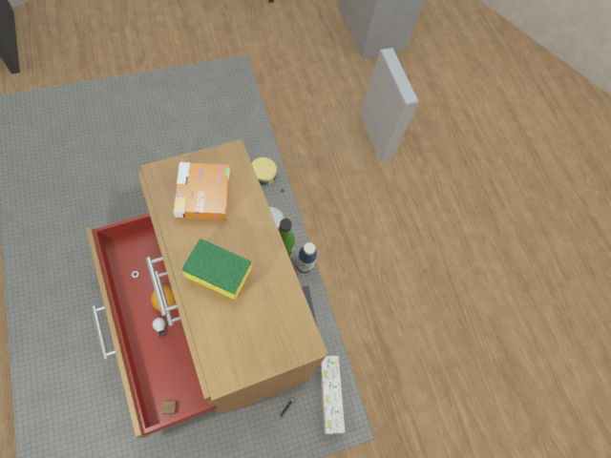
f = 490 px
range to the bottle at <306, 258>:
130.4 centimetres
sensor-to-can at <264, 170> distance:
148.3 centimetres
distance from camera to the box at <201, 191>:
103.0 centimetres
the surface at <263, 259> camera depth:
101.6 centimetres
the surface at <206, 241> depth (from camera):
97.7 centimetres
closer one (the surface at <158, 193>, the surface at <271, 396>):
The surface at <158, 193>
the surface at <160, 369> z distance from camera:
116.0 centimetres
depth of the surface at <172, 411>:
110.9 centimetres
